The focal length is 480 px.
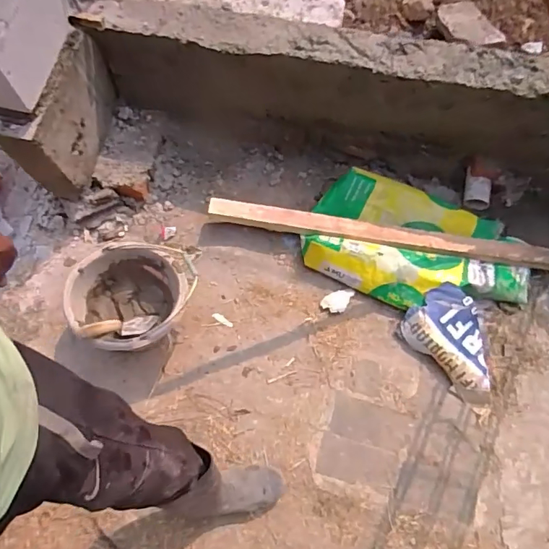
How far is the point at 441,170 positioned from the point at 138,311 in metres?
1.019

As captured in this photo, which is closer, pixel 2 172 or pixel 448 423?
pixel 448 423

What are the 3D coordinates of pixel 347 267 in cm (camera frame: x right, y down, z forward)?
(20.6, -1.9, 135.3)

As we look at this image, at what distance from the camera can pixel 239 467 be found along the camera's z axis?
1189mm

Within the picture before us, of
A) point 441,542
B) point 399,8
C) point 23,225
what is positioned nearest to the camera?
point 441,542

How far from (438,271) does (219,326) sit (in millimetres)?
625

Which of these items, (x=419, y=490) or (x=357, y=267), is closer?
(x=419, y=490)

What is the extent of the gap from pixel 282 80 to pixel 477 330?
0.838 m

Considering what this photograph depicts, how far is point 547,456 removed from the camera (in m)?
1.240

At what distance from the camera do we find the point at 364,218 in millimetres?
1418

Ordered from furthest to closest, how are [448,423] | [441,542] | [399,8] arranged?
1. [399,8]
2. [448,423]
3. [441,542]

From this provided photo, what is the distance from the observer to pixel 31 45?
101.0cm

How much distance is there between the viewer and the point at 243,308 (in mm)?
1361

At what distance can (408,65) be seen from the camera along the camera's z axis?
1216 mm

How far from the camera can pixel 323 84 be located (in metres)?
1.270

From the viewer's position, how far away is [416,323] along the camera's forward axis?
1.295 metres

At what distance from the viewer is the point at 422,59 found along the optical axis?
4.011 feet

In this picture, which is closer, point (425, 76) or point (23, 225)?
point (425, 76)

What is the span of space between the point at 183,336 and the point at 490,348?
0.851 m

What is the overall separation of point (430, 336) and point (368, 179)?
0.475m

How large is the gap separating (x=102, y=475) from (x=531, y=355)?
3.888 feet

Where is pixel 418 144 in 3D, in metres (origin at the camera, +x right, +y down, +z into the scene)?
(0.437, -0.393, 1.460)

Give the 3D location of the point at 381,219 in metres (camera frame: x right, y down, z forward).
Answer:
(0.322, -0.167, 1.455)
